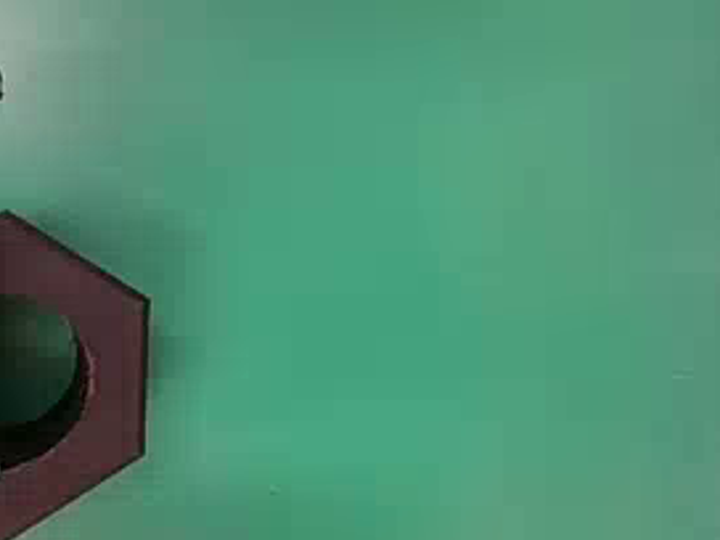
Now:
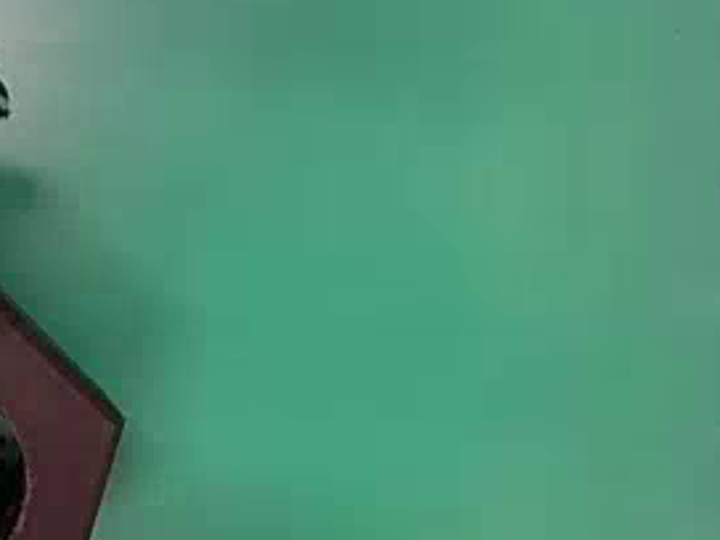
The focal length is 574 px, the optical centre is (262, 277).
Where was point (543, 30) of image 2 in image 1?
[507, 17]
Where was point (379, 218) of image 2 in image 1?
[359, 190]
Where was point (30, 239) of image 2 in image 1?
[63, 214]
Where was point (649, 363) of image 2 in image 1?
[609, 315]
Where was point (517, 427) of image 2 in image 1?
[487, 371]
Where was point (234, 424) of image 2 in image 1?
[237, 368]
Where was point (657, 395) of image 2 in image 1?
[617, 344]
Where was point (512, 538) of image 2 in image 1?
[483, 468]
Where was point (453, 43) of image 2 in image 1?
[423, 33]
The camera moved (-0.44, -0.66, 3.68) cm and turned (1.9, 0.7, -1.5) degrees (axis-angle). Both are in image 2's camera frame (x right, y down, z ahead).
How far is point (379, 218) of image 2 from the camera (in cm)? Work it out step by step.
In image 1: (359, 190)
Lens distortion: small
Corrected for the turn = (359, 190) rotated by (-1.9, -0.7, 1.5) degrees = (353, 212)
Disparity in x = 353 - 379 = -26 px
Pixels from centre = 353 - 262 = 91 px
Depth = (focal length × move right - pixels from centre × move ahead) / disparity = (574 × (-0.44) - 91 × 3.68) / (-26) = (-252.56 - 334.88) / (-26) = -587.44 / (-26) = 22.6 cm
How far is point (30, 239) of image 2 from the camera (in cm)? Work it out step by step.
In image 1: (63, 214)
Lens distortion: small
Corrected for the turn = (63, 214) rotated by (-1.9, -0.7, 1.5) degrees = (57, 228)
Disparity in x = 57 - 30 = 27 px
Pixels from centre = 57 - 262 = -205 px
Depth = (focal length × move right - pixels from centre × move ahead) / disparity = (574 × (-0.44) - (-205) × 3.68) / 27 = (-252.56 - (-754.4)) / 27 = 501.84 / 27 = 18.6 cm
